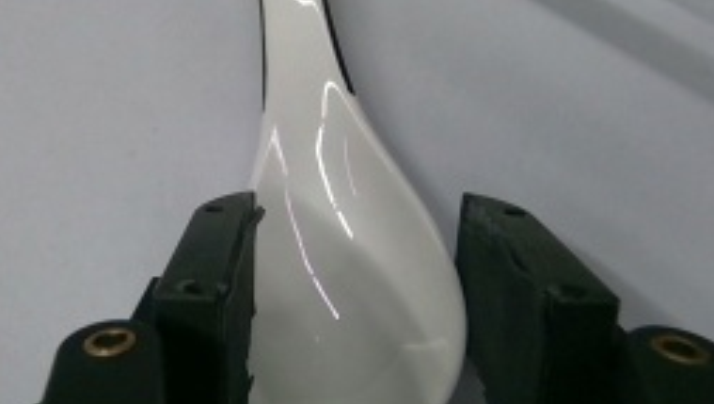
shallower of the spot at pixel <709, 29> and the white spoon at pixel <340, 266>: The white spoon at pixel <340, 266>
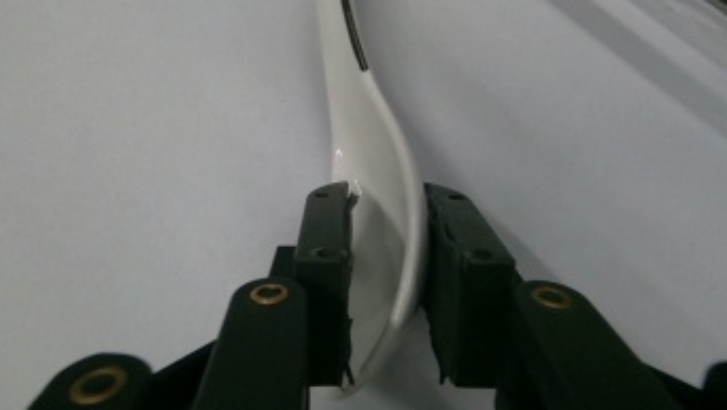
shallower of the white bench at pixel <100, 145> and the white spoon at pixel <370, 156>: The white spoon
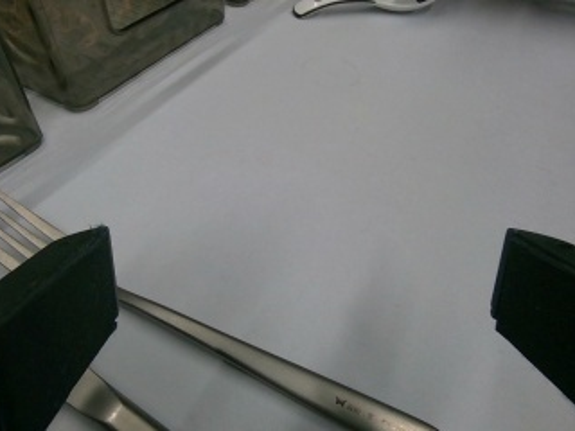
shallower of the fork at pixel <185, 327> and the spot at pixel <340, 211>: The fork at pixel <185, 327>
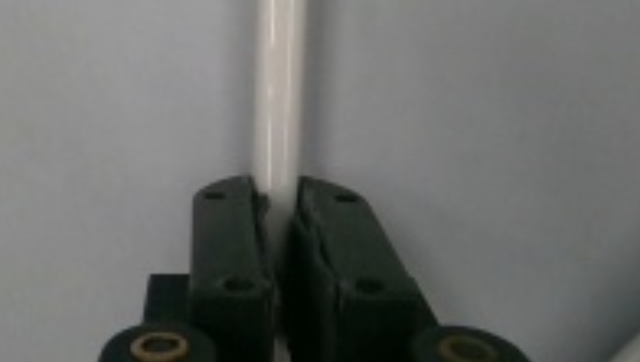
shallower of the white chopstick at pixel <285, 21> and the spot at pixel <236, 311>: The spot at pixel <236, 311>
